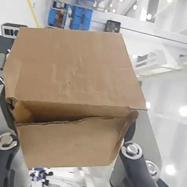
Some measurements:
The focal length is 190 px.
Input: How wide is the carton @ (72, 79), for grasping purposes? I need it in centimetres. Roughly is fine.
Output: 7
Input: please estimate depth for the carton @ (72, 79)
I need it in centimetres. Roughly is fine.
Output: 11
